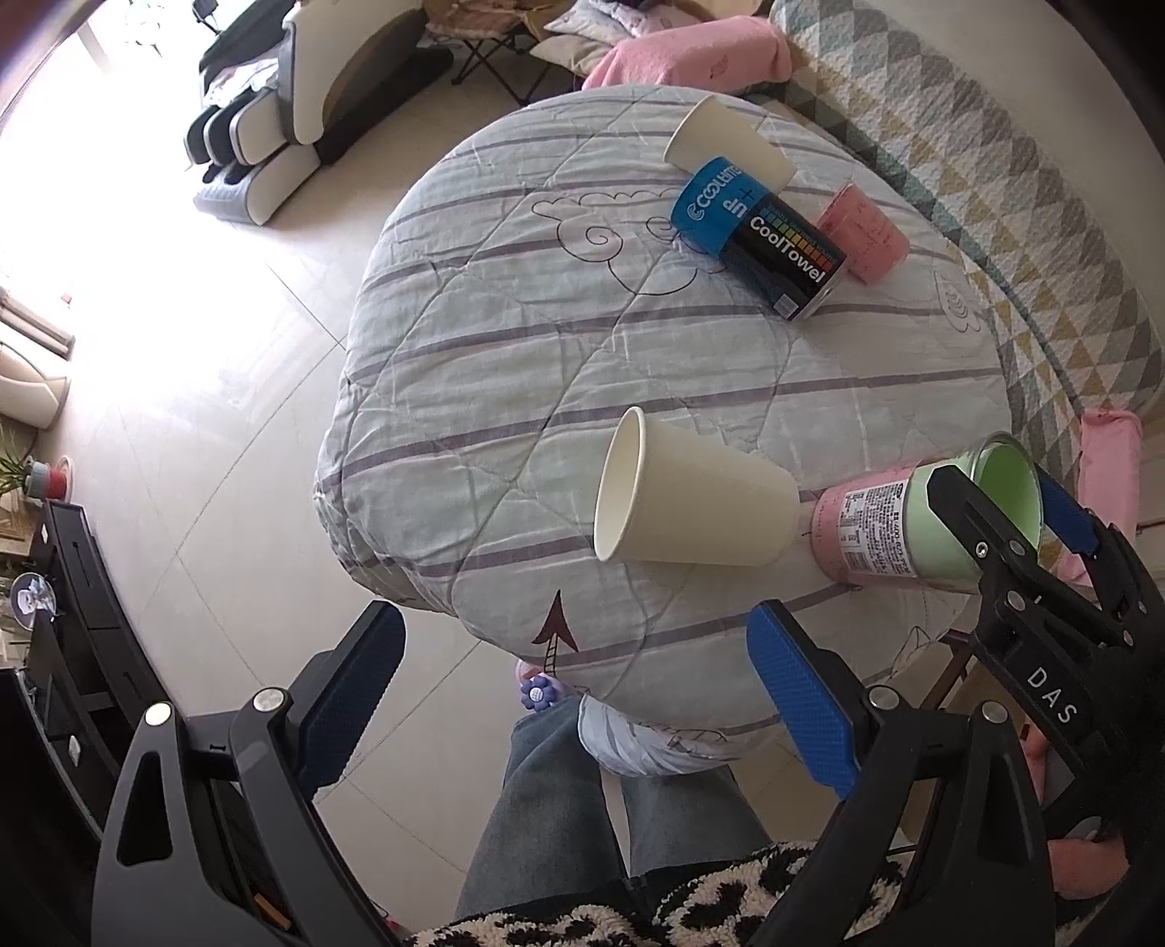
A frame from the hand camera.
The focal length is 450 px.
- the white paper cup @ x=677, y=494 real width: 2.3 inches
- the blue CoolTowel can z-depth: 9.0 inches
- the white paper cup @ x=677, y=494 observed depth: 7.0 inches
